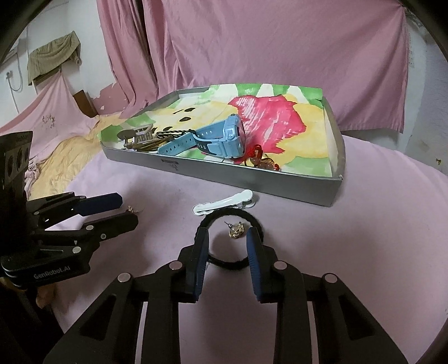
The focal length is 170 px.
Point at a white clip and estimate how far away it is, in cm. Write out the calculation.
Location: (241, 200)
Edges: (195, 214), (252, 197)
Apparent span = √((252 − 195)² + (214 − 197)²) = 59 px
Real span ≈ 5.5 cm
Distance = focal length × real span ÷ apparent span = 170 × 5.5 ÷ 59 = 15.8 cm
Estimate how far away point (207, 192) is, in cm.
17.2
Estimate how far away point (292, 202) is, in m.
0.150
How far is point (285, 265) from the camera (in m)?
0.077
